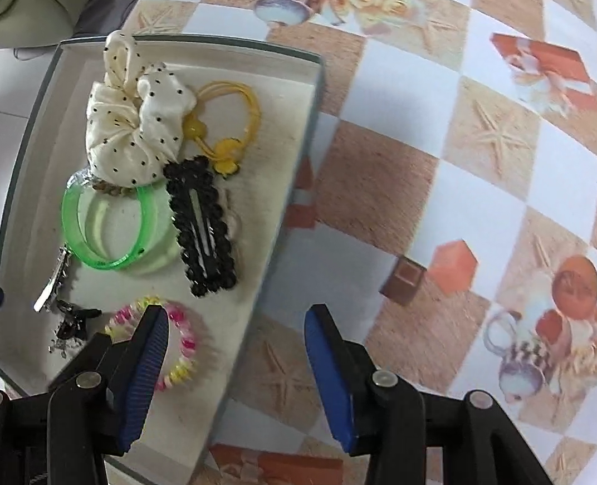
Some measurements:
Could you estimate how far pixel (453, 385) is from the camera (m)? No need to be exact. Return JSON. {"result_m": 0.19}
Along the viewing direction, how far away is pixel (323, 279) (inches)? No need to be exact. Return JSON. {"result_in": 8}
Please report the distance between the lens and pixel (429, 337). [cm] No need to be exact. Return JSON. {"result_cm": 19}
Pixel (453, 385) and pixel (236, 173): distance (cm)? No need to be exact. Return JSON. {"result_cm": 19}
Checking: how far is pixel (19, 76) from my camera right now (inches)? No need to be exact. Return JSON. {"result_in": 35}
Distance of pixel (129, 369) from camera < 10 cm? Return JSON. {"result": true}
